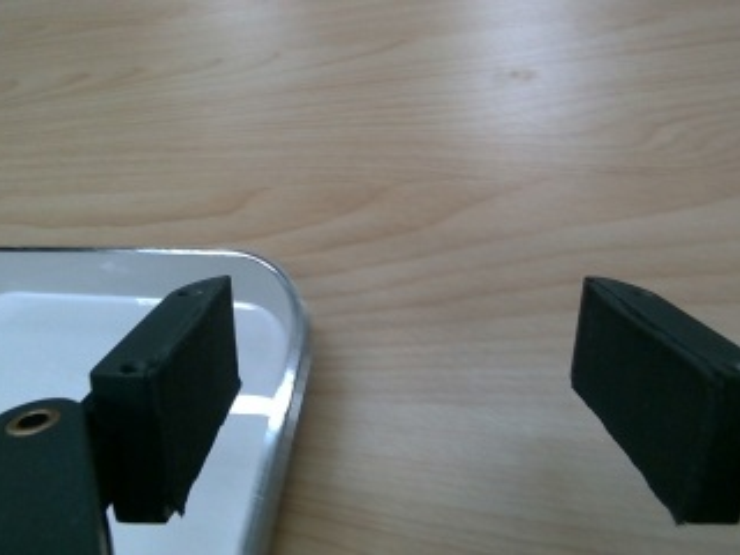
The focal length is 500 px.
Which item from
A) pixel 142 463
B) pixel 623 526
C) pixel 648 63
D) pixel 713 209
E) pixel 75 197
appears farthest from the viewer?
pixel 75 197

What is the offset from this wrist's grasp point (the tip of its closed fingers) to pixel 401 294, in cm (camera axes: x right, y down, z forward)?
(0.3, -0.1, 5.2)

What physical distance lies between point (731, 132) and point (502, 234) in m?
0.090

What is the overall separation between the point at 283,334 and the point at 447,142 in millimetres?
100

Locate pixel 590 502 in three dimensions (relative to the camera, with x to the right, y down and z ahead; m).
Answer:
(0.053, 0.055, 0.122)

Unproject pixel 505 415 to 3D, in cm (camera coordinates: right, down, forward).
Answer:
(3.7, 3.7, 13.7)

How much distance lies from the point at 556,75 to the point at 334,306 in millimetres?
138

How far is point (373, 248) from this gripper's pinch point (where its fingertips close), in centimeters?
6.7

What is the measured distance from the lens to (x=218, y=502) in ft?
0.443

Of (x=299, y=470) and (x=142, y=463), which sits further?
(x=299, y=470)

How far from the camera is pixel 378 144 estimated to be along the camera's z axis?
207 mm

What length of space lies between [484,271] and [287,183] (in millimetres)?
88

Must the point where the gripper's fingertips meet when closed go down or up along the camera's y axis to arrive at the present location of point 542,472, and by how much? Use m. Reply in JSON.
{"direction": "down", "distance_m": 0.043}

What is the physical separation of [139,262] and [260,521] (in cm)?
9.5

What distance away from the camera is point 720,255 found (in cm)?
15.2

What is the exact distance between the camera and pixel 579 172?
0.179m

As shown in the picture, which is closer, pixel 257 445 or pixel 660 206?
pixel 257 445

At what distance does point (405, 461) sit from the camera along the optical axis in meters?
0.135

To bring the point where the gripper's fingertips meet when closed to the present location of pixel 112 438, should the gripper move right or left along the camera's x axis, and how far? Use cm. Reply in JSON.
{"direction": "left", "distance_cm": 4.2}

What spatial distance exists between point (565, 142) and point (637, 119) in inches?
1.12

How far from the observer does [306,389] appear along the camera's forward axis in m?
0.152

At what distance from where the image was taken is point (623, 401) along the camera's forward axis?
8.4cm

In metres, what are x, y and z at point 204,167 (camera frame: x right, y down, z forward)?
(-0.072, -0.048, 0.219)

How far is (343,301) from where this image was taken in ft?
0.548

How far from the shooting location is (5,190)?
237 millimetres

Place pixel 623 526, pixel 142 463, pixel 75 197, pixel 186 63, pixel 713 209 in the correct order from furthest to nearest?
pixel 186 63 → pixel 75 197 → pixel 713 209 → pixel 623 526 → pixel 142 463
